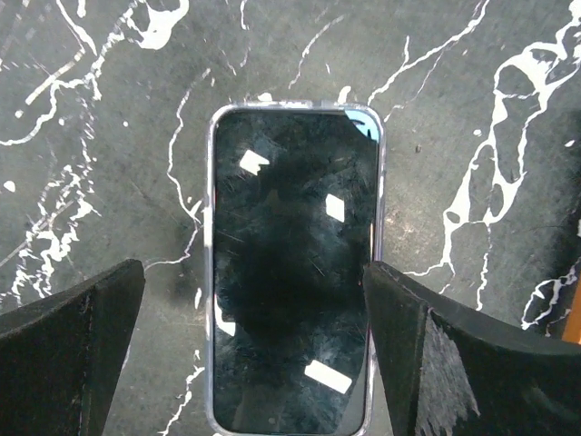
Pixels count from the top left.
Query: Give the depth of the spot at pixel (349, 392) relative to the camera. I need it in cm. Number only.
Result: 18.0
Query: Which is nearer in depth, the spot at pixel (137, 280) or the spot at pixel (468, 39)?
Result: spot at pixel (137, 280)
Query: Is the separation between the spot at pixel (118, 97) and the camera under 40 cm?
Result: yep
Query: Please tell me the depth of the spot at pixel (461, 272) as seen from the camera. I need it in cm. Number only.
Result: 18.0
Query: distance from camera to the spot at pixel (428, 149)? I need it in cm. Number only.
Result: 17.3
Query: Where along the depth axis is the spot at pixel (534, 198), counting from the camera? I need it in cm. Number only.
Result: 17.5
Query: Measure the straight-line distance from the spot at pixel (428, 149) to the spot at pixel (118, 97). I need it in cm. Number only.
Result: 13.8
